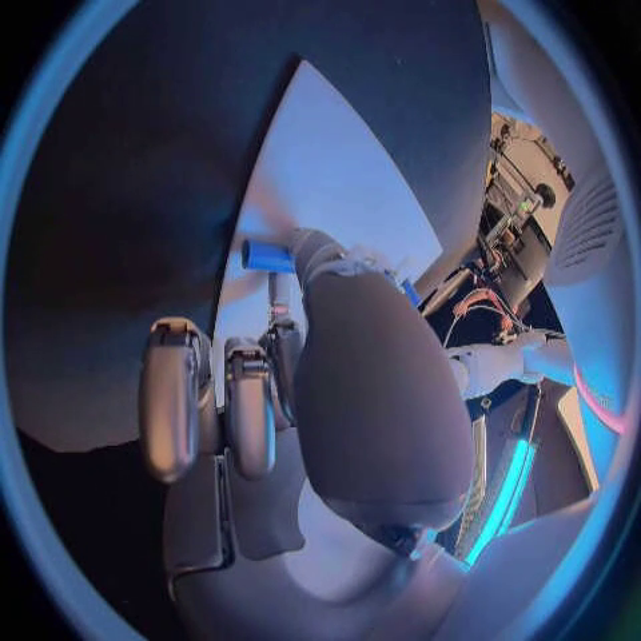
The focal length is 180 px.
line length the surface at [279, 215] to the surface at [170, 297]: 8.6 centimeters.
range to the surface at [363, 225]: 14.6 centimeters.
depth excess of the surface at [355, 227] over the surface at [279, 215]: 4.2 centimeters.
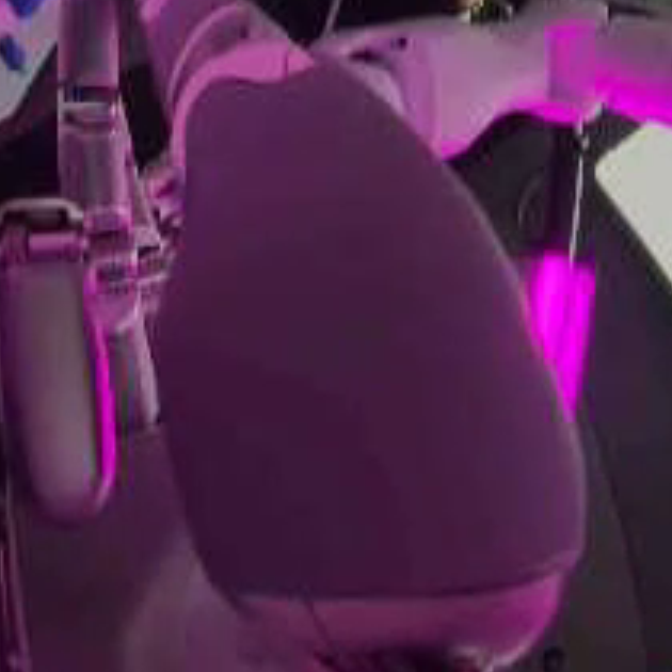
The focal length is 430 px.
line length the surface at [14, 46] to the surface at [30, 4]: 4.5 centimeters.
range to the surface at [568, 139]: 60.4 centimeters.
depth excess of the surface at [11, 84] over the surface at [14, 46]: 8.6 centimeters.
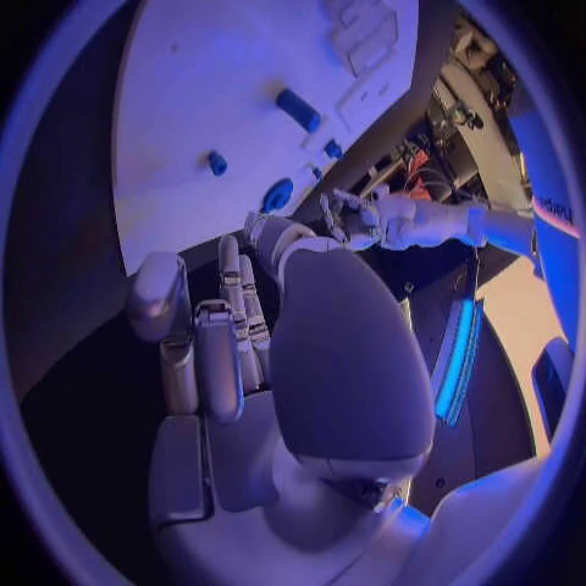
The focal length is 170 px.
line length the surface at [211, 167] to the surface at [242, 200]: 11.2 centimeters.
range to the surface at [237, 154]: 13.9 centimeters.
depth excess of the surface at [211, 167] over the surface at [162, 154]: 3.1 centimeters.
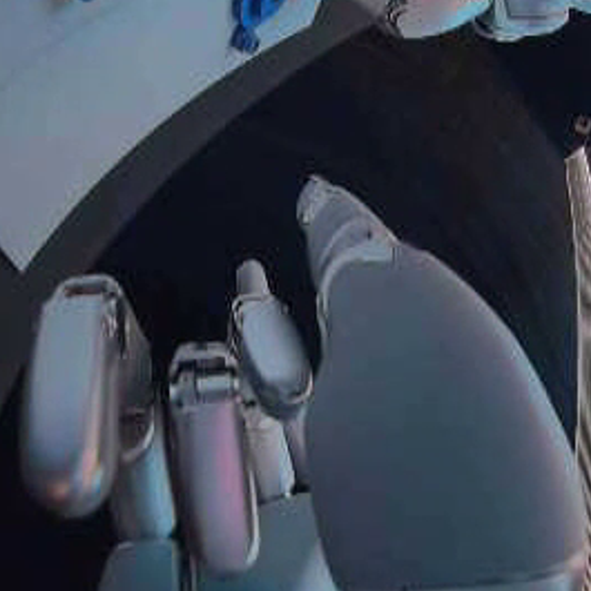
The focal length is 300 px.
line length the surface at [190, 76] to the surface at [226, 68]: 5.3 centimeters.
range to the surface at [226, 68]: 26.5 centimeters.
depth excess of the surface at [76, 217] over the surface at [157, 54]: 2.8 centimeters.
